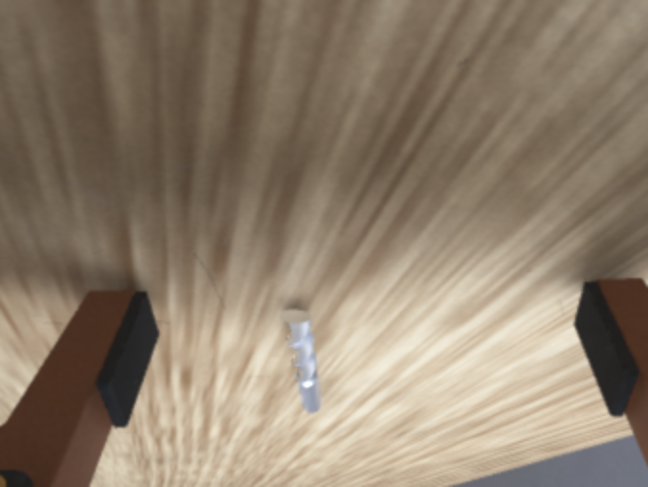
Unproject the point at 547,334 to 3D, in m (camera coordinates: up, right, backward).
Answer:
(-0.018, 0.047, -0.124)

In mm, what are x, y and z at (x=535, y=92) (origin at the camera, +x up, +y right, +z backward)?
(15, 21, -55)

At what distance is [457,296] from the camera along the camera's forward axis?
0.103 m

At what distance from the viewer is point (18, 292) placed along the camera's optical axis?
9.9 centimetres

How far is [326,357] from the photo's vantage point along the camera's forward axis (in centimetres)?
13.6

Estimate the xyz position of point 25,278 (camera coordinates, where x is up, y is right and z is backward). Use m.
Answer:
(-0.005, -0.045, -0.094)

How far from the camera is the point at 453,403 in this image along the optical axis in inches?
7.15

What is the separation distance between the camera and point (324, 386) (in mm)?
159

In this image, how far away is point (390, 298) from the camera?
0.341 feet

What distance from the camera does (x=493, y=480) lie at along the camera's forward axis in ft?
3.476

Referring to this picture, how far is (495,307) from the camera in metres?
0.109

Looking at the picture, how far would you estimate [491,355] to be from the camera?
0.137 metres
